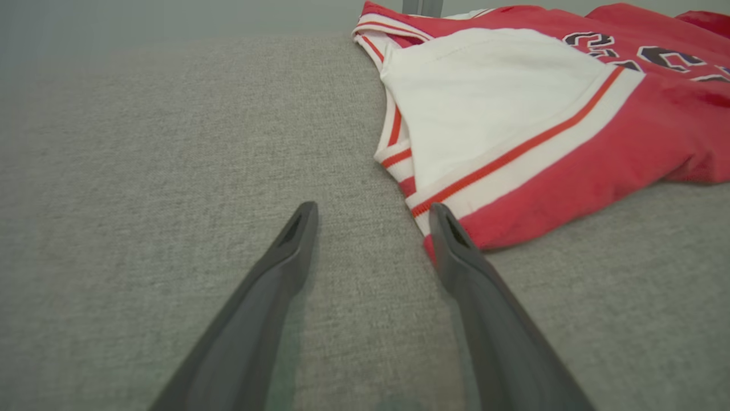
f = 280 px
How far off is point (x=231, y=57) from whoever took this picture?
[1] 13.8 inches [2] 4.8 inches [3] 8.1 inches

3

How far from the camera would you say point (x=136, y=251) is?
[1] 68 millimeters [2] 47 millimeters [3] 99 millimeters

3

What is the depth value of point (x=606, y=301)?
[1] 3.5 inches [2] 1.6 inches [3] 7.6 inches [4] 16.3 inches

1

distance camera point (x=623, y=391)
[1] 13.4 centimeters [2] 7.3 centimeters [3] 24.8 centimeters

2

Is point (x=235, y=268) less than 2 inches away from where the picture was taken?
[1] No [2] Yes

1

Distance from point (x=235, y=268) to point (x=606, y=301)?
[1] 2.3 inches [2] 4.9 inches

2

